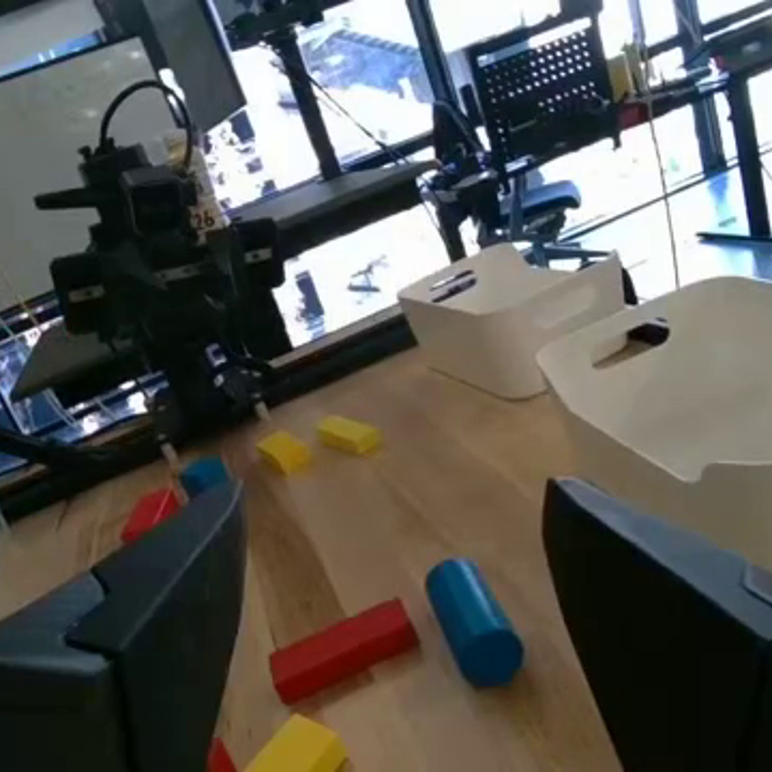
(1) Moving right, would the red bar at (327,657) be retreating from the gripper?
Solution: Nope
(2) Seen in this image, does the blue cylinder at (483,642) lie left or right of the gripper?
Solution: Right
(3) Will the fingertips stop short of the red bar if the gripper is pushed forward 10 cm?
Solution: Yep
